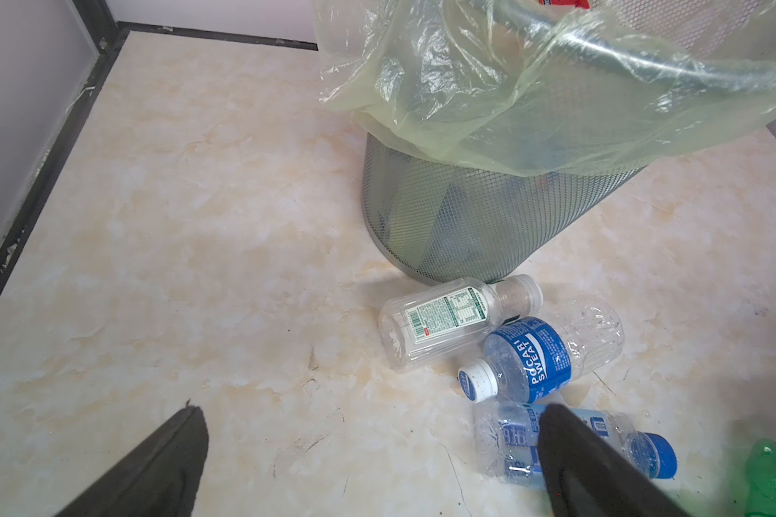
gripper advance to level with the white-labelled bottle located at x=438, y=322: 18 centimetres
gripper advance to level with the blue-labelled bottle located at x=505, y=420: 13 centimetres
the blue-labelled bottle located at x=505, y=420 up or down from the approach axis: down
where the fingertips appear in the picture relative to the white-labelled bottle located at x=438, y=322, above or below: below
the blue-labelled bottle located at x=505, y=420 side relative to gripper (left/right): right
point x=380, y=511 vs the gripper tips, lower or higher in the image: lower
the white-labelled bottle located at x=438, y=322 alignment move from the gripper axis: right: 6 centimetres, then down: 12 centimetres
